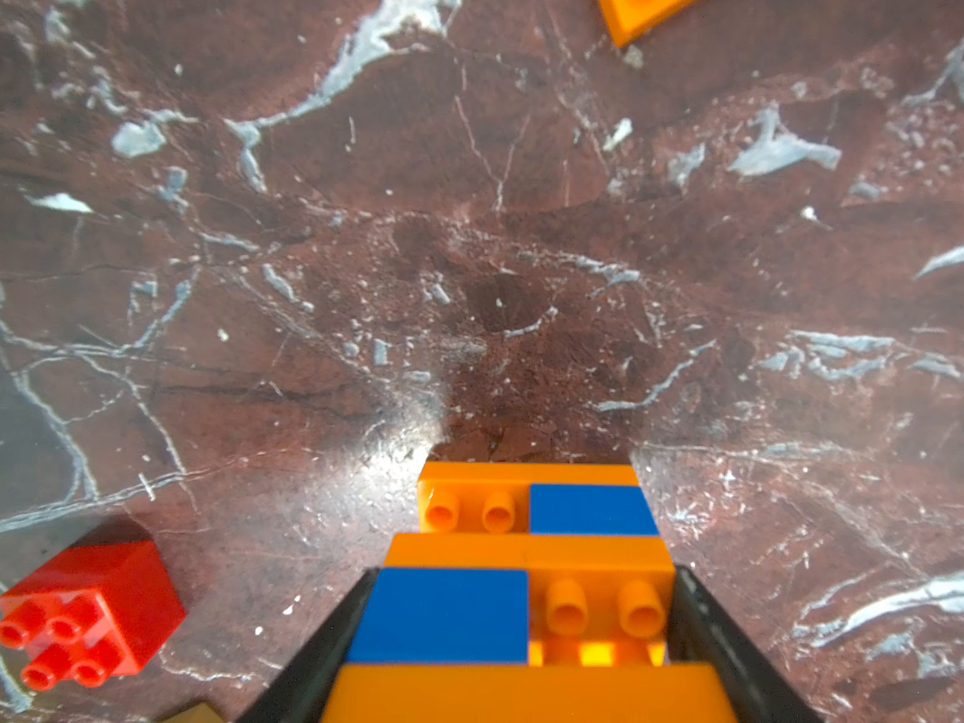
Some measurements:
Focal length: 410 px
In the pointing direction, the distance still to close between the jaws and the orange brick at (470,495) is 2 cm.
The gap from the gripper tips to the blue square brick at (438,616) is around 3 cm.
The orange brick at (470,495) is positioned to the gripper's left.
